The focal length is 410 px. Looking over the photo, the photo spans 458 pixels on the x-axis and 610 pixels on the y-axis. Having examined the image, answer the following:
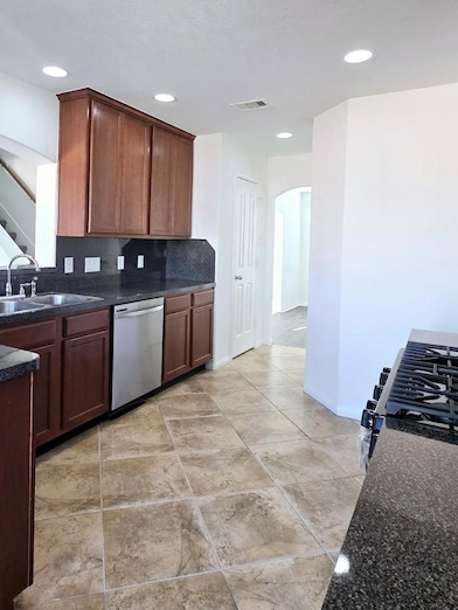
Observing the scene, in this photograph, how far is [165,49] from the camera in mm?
2151

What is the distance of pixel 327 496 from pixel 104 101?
3064mm

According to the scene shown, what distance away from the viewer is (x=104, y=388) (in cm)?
304

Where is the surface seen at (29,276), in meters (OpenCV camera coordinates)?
(-1.56, -0.24, 3.03)

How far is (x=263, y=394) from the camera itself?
3883mm

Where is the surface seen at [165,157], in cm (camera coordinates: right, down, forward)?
(-64, -148, 377)

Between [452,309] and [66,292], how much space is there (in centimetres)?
291

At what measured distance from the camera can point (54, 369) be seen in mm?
2572

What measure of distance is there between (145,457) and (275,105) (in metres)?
2.79

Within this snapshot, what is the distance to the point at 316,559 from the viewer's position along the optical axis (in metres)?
2.01

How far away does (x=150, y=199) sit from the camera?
3.64m

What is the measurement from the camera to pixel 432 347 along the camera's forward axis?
6.12 feet

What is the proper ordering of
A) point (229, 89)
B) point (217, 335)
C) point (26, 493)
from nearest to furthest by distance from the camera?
point (26, 493) → point (229, 89) → point (217, 335)

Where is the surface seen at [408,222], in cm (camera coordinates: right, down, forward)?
(131, -64, 308)

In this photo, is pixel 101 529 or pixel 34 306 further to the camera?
pixel 34 306

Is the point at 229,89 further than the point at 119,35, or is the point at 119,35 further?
the point at 229,89

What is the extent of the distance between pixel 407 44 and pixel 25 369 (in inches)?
98.9

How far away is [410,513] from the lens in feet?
2.79

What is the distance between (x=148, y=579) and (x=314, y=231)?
107 inches

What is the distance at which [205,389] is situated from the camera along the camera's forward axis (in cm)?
393

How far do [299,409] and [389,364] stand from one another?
2.63 ft

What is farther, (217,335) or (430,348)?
(217,335)

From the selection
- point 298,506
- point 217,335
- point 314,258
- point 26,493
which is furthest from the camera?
point 217,335
